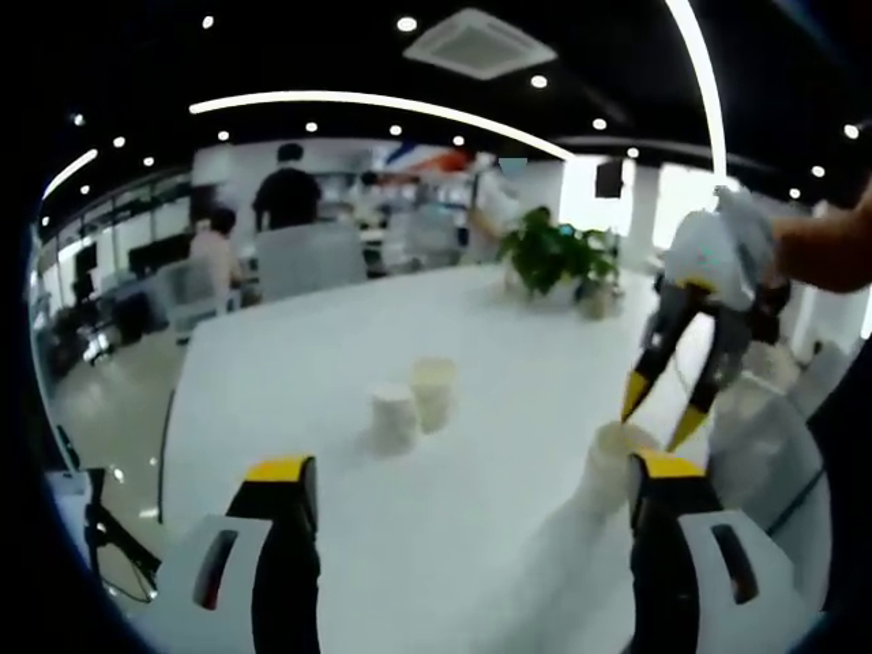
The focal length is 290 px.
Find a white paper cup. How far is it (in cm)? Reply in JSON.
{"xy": [433, 374], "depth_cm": 38.1}
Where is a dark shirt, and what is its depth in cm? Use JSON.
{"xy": [289, 194], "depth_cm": 177.0}
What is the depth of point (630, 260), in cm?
481.5
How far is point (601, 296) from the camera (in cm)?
83.3
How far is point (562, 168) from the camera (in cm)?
520.1
